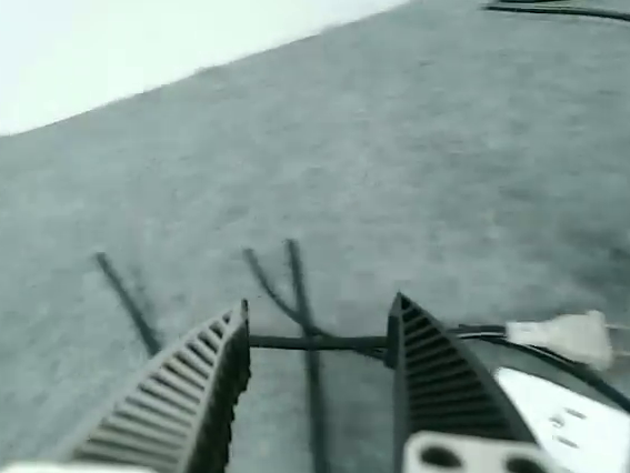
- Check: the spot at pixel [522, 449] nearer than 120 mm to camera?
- yes
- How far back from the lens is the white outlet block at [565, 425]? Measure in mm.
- Depth: 190 mm.
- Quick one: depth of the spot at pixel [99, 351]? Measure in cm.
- 25.9 cm from the camera.
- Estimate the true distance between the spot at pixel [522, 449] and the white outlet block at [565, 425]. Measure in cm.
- About 13.4 cm.
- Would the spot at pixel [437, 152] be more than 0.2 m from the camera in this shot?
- yes
